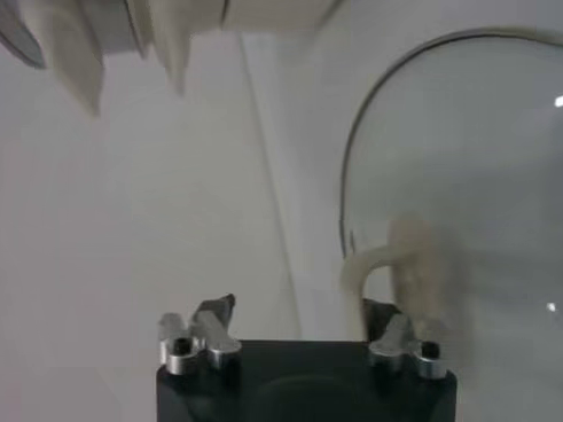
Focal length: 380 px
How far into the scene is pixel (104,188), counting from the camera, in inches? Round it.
Approx. 21 in.
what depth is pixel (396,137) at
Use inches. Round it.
Approx. 10 in.
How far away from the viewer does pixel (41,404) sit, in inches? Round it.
Approx. 20 in.
